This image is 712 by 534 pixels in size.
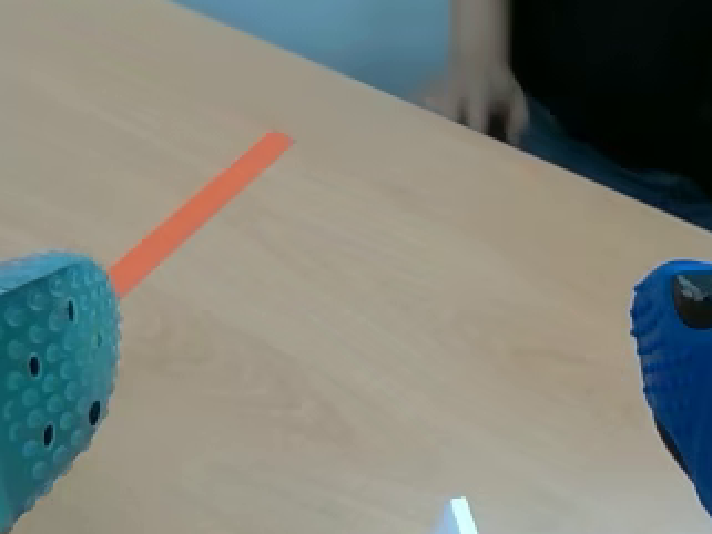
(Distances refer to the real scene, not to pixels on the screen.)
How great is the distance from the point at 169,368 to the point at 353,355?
98mm

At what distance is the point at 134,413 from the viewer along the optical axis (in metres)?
0.448

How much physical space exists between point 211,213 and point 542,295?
0.212 meters

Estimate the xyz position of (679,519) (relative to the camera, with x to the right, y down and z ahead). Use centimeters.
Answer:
(16.8, 13.2, 43.3)

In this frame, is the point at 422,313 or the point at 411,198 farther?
the point at 411,198

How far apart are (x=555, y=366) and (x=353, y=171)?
19.8 cm

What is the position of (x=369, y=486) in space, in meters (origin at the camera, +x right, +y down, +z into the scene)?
(0.007, 0.109, 0.431)

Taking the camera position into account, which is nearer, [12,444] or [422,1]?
[12,444]

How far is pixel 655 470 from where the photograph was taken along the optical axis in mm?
454

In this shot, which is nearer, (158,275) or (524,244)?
(158,275)

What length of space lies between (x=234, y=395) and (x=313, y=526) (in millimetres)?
85

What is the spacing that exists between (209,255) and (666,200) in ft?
1.694

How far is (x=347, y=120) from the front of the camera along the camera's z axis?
0.638 metres

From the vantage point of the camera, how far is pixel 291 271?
52.7 centimetres

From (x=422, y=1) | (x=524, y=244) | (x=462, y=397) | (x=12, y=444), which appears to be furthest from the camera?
(x=422, y=1)

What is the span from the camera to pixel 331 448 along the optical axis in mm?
443

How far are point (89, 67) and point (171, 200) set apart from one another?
15.3 centimetres

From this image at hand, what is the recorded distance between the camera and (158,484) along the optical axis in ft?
1.380

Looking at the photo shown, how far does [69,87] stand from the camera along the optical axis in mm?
626

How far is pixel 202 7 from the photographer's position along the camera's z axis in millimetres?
1196

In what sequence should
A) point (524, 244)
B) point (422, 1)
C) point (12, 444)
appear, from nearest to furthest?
1. point (12, 444)
2. point (524, 244)
3. point (422, 1)

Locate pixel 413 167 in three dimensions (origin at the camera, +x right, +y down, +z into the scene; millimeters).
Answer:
(41, -70, 612)

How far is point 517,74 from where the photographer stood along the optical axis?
882 millimetres
